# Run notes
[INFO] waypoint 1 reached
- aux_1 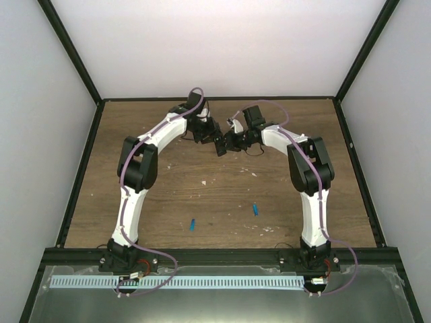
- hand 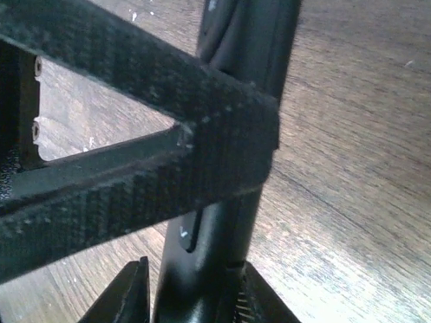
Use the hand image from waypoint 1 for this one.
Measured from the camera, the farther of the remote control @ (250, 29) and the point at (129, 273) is the point at (129, 273).
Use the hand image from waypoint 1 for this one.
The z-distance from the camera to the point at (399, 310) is 0.121 m.
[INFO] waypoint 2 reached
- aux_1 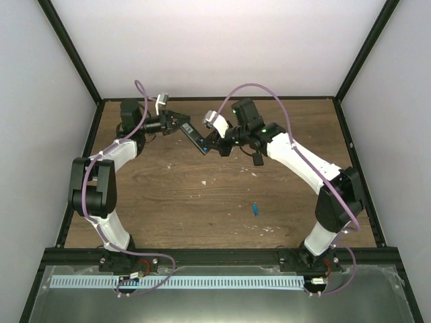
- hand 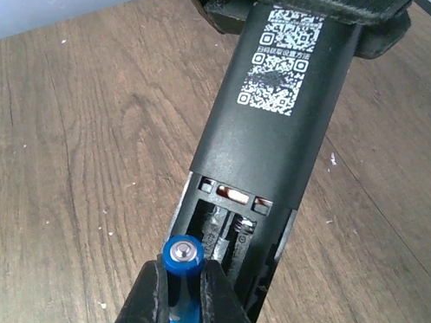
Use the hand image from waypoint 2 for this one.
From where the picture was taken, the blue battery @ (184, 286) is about 0.085 m away.
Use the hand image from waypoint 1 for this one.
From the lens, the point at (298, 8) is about 0.059 m away.
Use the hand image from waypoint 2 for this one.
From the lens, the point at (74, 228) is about 0.344 m away.
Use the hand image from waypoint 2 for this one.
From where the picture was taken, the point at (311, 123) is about 0.107 m away.
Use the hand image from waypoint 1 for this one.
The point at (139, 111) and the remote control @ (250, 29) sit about 0.183 m from each other.
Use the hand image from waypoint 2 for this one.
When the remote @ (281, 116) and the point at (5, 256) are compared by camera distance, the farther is the point at (5, 256).
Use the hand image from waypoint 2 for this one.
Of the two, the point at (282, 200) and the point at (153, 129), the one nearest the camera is the point at (282, 200).
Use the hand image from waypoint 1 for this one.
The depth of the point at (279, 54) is 0.058 m.
